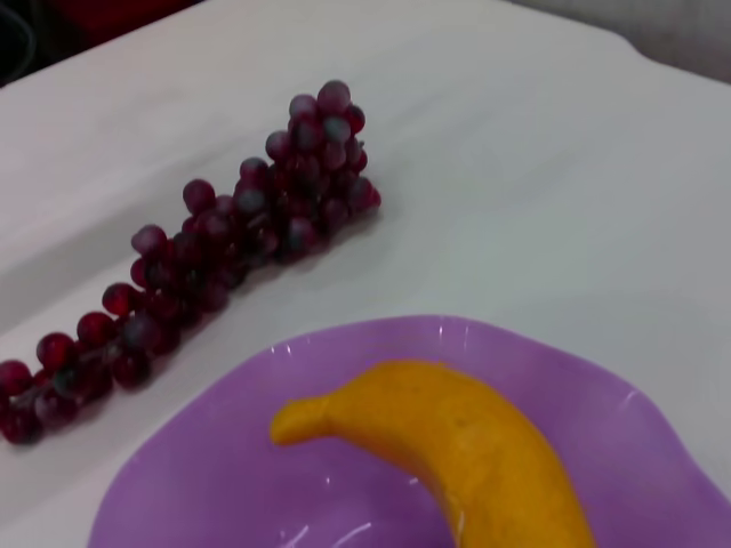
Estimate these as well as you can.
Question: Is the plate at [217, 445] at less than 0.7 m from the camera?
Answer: Yes

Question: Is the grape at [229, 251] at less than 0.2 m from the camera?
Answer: No

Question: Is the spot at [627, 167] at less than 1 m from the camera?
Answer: Yes

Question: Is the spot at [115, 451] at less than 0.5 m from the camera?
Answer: Yes

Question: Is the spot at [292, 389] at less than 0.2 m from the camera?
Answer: No

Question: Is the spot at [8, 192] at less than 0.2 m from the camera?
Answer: No

